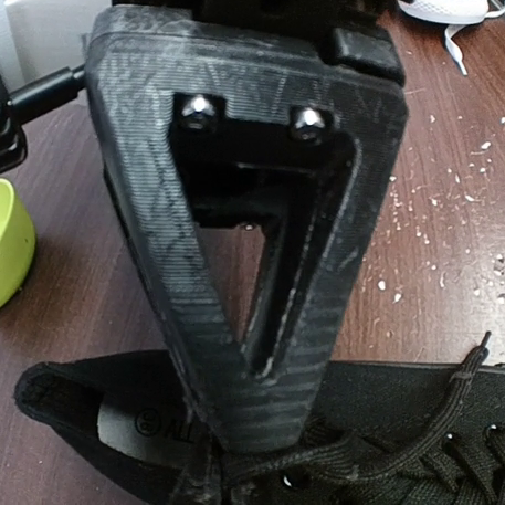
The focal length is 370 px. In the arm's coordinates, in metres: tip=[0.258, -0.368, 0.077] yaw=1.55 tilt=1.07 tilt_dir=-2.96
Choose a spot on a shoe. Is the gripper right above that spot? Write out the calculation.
Shoe: pixel (469, 432)
Going straight down, the gripper lands at: (276, 455)
Error right in the picture ≈ 0.074 m
Error up in the picture ≈ -0.004 m
Picture right, in the arm's axes = (cos(yaw), sin(yaw)) = (cos(1.55), sin(1.55)) = (0.021, 1.000)
Picture up, in the arm's axes = (-sin(yaw), cos(yaw)) = (-1.000, 0.021)
Move = error right × picture right + error up × picture up = 0.074 × (0.021, 1.000) + (-0.004) × (-1.000, 0.021) = (0.006, 0.074) m
New position = tip + move = (0.258, -0.368) + (0.006, 0.074) = (0.264, -0.294) m
Distance to move = √(0.006² + 0.074²) = 0.074 m
Lined up (within 0.02 m)? 0.074 ≥ 0.02, so no
